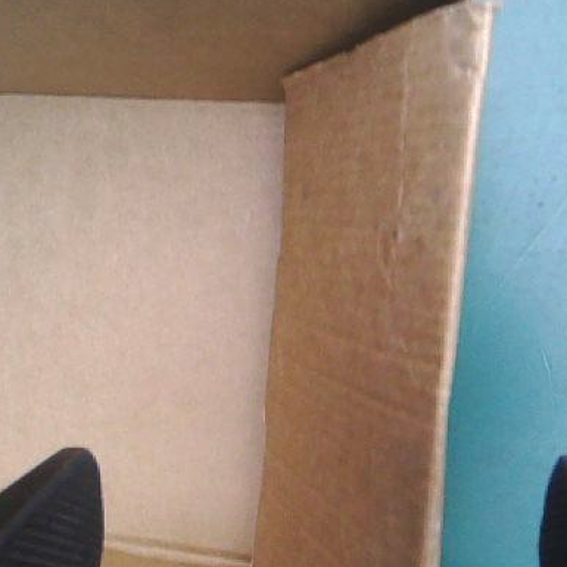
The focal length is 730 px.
Query: Does the hand's line of travel pass the box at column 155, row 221 at a distance of 47mm or less? Return a boolean.
Result: false
Query: find the forward offset of the box from the fingertips along the tool axis
Measure in mm.
Result: 166mm
